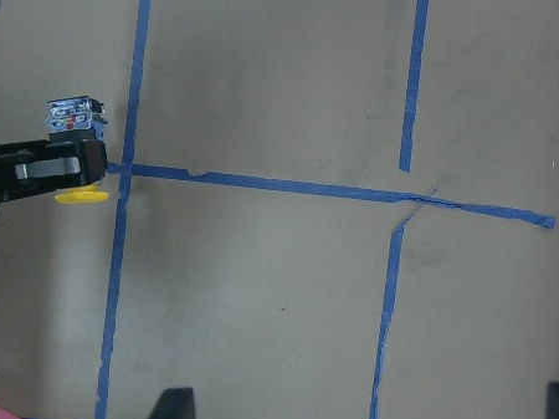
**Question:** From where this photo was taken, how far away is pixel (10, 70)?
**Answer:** 525 mm

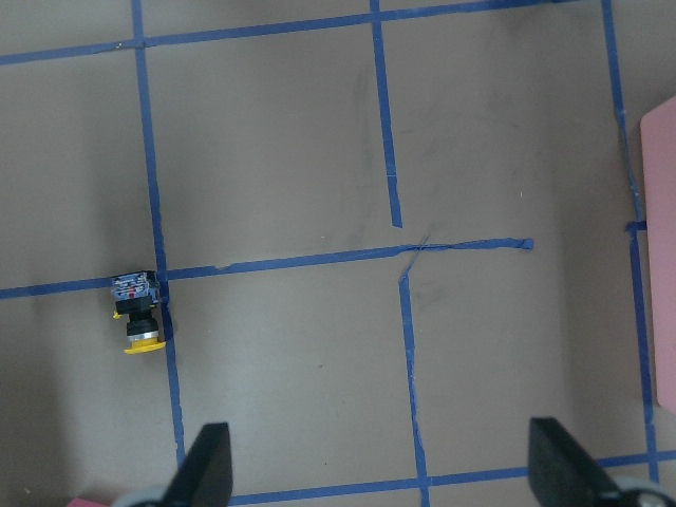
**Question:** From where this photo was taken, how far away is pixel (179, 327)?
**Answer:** 500 mm

